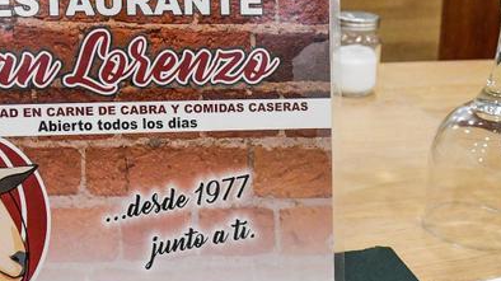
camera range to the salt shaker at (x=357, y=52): 85.5 cm
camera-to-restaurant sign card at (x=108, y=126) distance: 55.4 cm
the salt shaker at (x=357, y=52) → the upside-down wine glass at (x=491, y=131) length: 24.6 cm
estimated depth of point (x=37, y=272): 56.4 cm
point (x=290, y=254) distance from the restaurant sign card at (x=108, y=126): 11.6 cm
